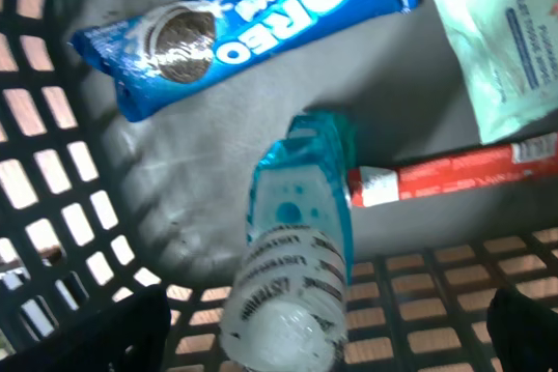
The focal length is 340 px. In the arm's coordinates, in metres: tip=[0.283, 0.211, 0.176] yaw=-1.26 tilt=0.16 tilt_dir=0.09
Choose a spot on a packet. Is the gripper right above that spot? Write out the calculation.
Packet: pixel (171, 51)
Going straight down, the gripper lands at: (324, 304)
Offset right in the picture ≈ -0.087 m
Offset up in the picture ≈ 0.077 m
Picture right, in the arm's axes = (cos(yaw), sin(yaw)) = (cos(-1.26), sin(-1.26)) = (0.306, -0.952)
Picture up, in the arm's axes = (-sin(yaw), cos(yaw)) = (0.952, 0.306)
Move = offset right · picture right + offset up · picture up = -0.087 · (0.306, -0.952) + 0.077 · (0.952, 0.306) = (0.047, 0.106) m
New position = tip + move = (0.283, 0.211) + (0.047, 0.106) = (0.330, 0.317) m
Distance to move = √(0.047² + 0.106²) = 0.116 m
Lined up (within 0.02 m)? 0.116 ≥ 0.02, so no
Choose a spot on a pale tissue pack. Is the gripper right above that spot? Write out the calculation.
Pale tissue pack: pixel (530, 67)
Going straight down, the gripper lands at: (324, 304)
Offset right in the picture ≈ 0.125 m
Offset up in the picture ≈ 0.069 m
Picture right, in the arm's axes = (cos(yaw), sin(yaw)) = (cos(-1.26), sin(-1.26)) = (0.306, -0.952)
Picture up, in the arm's axes = (-sin(yaw), cos(yaw)) = (0.952, 0.306)
Move = offset right · picture right + offset up · picture up = 0.125 · (0.306, -0.952) + 0.069 · (0.952, 0.306) = (0.104, -0.098) m
New position = tip + move = (0.283, 0.211) + (0.104, -0.098) = (0.387, 0.113) m
Distance to move = √(0.104² + (-0.098)²) = 0.143 m
Lined up (within 0.02 m)? 0.143 ≥ 0.02, so no
